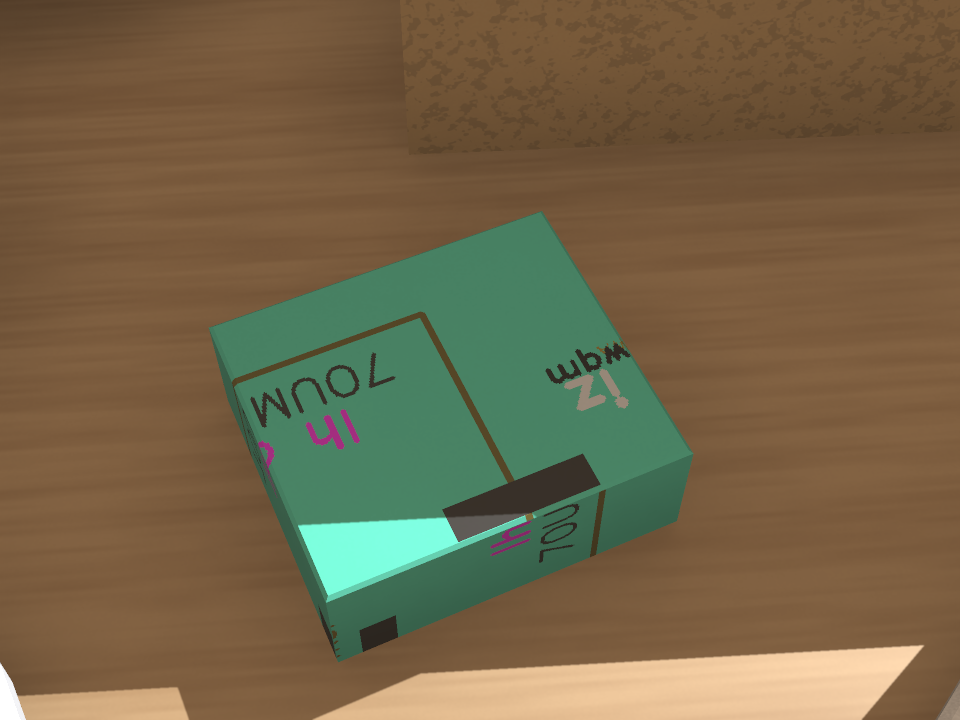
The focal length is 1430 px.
So how far away from us is pixel column 598, row 328 in this picture (centimeters)?

around 29.7 cm

So how far away from us is the box seen at column 448, row 430 in this picture (centimeters)?

around 28.2 cm

So how far away from us is pixel column 321, row 62 in this picture (centimeters)?

around 38.3 cm

So how far away from us is pixel column 755, row 124 in this picture (centimeters)?

around 36.2 cm

So how far away from us is pixel column 426, row 481 in this picture (centimeters)?

around 27.6 cm

So how far away from us is pixel column 759, row 54 in this picture (centimeters)?

around 34.2 cm

Determine the distance from pixel column 321, row 62 to the box seen at column 448, row 430. Give it in centimeters.

around 14.2 cm

So how far away from us is pixel column 585, row 524 in this picture (centimeters)?

around 28.5 cm

